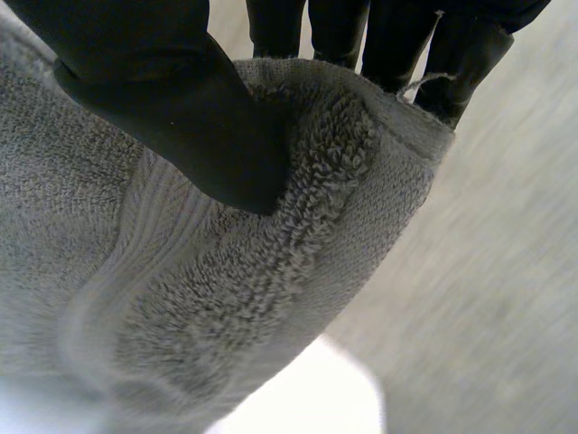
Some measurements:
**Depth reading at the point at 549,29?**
approximately 0.54 m

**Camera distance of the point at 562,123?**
approximately 0.56 m

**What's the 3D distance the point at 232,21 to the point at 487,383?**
approximately 0.82 m

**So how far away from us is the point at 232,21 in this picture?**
approximately 0.64 m

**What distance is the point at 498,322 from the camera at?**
approximately 0.64 m

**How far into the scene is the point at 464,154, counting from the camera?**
approximately 0.60 m

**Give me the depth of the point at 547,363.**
approximately 0.63 m

